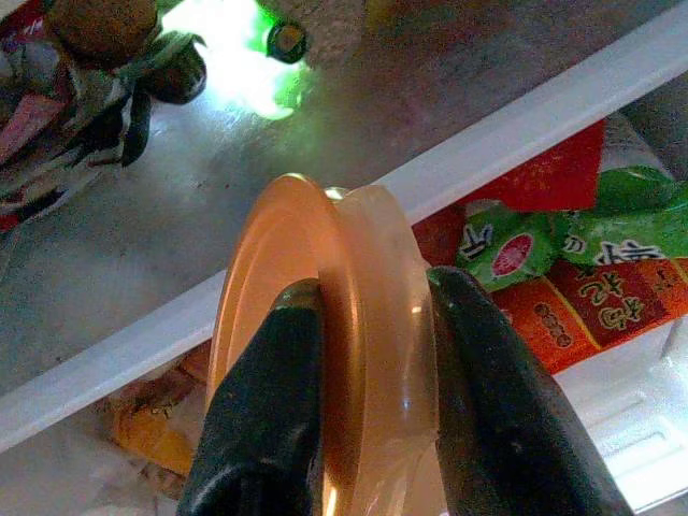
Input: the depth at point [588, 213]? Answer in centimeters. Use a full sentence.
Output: Point [588, 213] lies at roughly 27.0 cm from the camera.
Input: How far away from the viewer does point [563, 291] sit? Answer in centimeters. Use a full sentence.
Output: The distance from the camera to point [563, 291] is 30.0 cm.
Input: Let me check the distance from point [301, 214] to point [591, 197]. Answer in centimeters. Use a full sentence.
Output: The distance separating point [301, 214] and point [591, 197] is roughly 21.2 cm.
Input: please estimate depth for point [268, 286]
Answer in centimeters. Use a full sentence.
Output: From the viewpoint of this photo, point [268, 286] is 17.7 cm away.
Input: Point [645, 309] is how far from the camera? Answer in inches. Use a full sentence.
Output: The z-distance from the camera to point [645, 309] is 11.2 in.
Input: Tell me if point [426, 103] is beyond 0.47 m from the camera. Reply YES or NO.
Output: NO.
